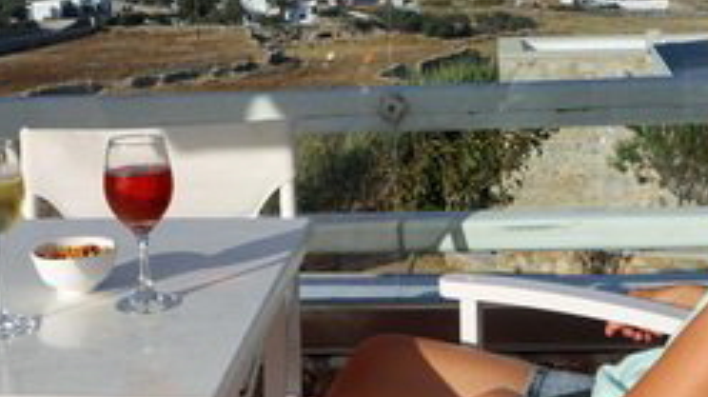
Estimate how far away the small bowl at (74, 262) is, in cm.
165.7
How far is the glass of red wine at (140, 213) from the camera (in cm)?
155.8
